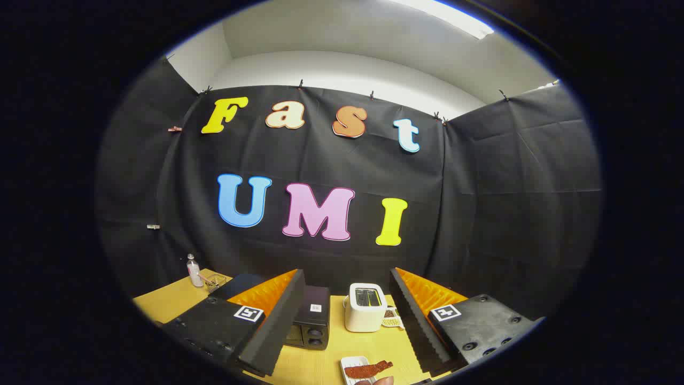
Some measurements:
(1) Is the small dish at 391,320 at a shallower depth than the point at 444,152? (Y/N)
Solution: Y.
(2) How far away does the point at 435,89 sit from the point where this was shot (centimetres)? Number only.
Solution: 121.5
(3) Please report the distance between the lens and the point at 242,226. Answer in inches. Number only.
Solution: 31.8
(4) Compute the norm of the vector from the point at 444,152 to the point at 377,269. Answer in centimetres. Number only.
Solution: 103.1
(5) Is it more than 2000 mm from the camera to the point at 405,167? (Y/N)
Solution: N.
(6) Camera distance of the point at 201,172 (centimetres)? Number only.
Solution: 76.5
